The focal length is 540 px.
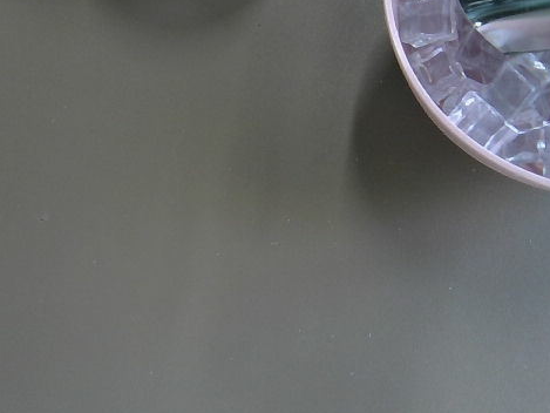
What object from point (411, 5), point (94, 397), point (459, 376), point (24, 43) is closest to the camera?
point (411, 5)

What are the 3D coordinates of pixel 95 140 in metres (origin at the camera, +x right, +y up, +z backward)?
(-0.122, 0.045, -0.365)

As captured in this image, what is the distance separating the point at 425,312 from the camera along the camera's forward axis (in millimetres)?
318

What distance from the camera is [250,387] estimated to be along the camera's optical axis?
1.082ft

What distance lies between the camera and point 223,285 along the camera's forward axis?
0.339m

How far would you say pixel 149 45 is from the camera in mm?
366

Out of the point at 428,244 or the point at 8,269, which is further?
the point at 8,269

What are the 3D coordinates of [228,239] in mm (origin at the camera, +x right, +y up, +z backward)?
(-30, -21, -342)

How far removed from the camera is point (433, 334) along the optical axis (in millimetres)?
316

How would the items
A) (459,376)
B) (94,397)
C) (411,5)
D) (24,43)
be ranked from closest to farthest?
1. (411,5)
2. (459,376)
3. (94,397)
4. (24,43)

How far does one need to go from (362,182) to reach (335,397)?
12.8cm

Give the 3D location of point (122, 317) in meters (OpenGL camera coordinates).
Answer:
(-0.098, -0.071, -0.348)

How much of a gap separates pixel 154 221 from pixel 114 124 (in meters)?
0.072

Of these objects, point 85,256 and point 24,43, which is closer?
point 85,256

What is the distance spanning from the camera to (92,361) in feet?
1.142

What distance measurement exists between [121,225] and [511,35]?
9.92 inches

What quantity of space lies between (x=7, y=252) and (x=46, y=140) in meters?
0.081

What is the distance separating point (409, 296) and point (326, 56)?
157 mm

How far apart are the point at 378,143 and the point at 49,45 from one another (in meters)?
0.239

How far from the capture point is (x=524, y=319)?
309 millimetres

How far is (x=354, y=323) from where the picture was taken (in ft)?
1.063

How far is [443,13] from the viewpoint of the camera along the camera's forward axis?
26.8 centimetres
